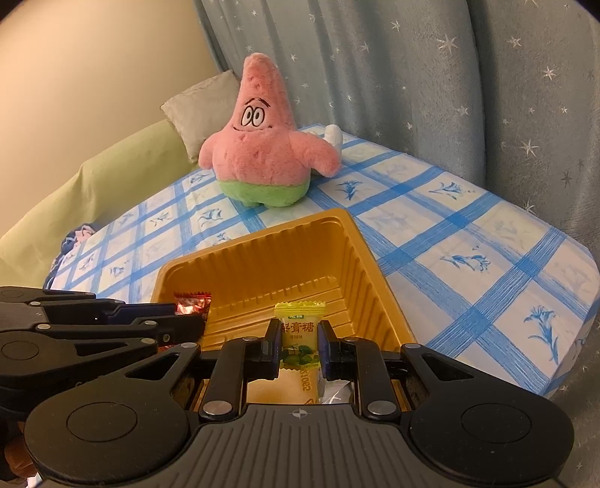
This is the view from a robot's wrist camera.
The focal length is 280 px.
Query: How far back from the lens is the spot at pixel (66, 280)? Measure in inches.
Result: 20.0 in.
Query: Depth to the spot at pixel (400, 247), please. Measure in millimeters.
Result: 322 mm.
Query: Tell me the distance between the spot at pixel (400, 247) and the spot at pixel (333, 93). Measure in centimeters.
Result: 55.1 cm.
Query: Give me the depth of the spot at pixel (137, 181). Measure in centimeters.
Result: 127.9 cm.
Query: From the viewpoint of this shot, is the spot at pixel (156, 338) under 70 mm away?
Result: No.
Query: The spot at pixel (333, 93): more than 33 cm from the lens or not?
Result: Yes.
